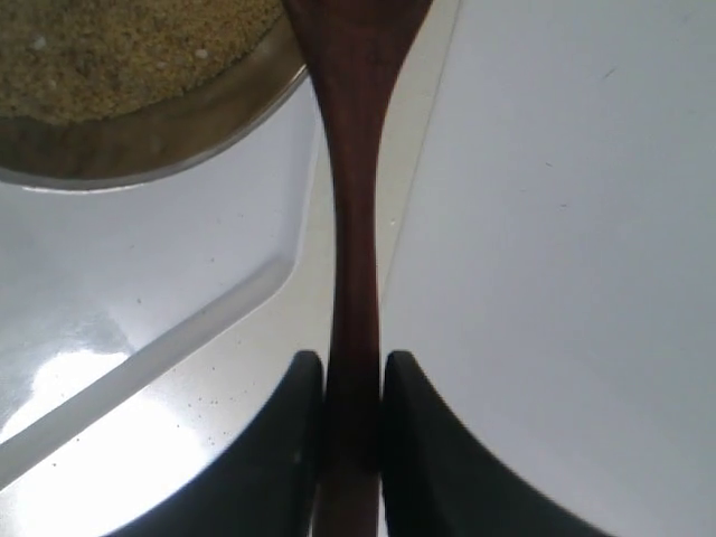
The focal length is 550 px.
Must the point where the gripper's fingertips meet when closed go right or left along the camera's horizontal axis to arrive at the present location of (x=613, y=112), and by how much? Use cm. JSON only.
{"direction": "right", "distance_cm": 15.4}

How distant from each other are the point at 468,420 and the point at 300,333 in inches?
10.52

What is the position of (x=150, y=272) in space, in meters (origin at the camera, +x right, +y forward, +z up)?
(-0.103, 0.279, -0.014)

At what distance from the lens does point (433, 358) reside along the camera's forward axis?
63.7 cm

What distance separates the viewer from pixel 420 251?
21.40 inches

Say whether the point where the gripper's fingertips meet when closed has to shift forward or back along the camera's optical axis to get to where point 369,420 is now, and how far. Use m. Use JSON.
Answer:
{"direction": "back", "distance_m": 0.018}

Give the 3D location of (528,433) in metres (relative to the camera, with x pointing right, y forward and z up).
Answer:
(0.180, 0.577, -0.196)

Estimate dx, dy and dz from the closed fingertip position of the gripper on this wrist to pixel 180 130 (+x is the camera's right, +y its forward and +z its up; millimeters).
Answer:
(-49, 38, 65)

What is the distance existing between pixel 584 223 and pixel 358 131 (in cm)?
32.2

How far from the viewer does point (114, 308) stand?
0.274 meters

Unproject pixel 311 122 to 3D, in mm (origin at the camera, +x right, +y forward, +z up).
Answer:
(-24, 304, 68)

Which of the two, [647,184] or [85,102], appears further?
[647,184]

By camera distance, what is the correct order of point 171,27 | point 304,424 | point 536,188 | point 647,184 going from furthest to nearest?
1. point 536,188
2. point 647,184
3. point 171,27
4. point 304,424

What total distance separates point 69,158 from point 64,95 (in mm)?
19

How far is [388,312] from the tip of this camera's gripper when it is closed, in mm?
541

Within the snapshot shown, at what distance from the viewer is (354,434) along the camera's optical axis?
10.0 cm

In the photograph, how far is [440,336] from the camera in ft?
1.972

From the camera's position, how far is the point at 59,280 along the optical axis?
0.773 ft

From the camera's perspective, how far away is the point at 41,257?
0.725ft

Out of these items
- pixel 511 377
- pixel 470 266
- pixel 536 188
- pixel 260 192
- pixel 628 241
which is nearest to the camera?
pixel 260 192

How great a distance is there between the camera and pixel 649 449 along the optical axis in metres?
0.459

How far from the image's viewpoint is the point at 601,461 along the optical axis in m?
0.515

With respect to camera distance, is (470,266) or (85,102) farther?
(470,266)

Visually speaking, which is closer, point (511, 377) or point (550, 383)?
point (550, 383)

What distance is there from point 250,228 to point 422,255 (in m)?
0.256

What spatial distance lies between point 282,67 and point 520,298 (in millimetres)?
361

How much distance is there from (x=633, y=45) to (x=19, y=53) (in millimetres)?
295
